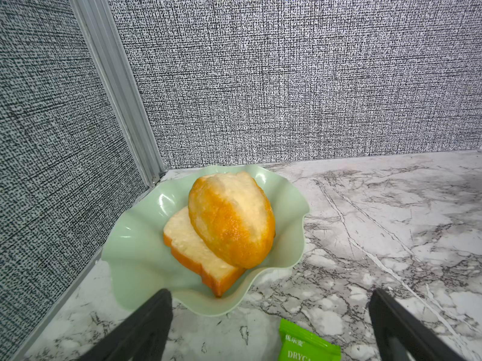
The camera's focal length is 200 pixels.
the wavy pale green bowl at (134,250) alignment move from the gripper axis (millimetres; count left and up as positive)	[+145, -77]
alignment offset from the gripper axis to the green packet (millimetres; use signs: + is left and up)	[-35, -98]
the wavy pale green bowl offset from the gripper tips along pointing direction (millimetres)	106
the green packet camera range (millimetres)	164
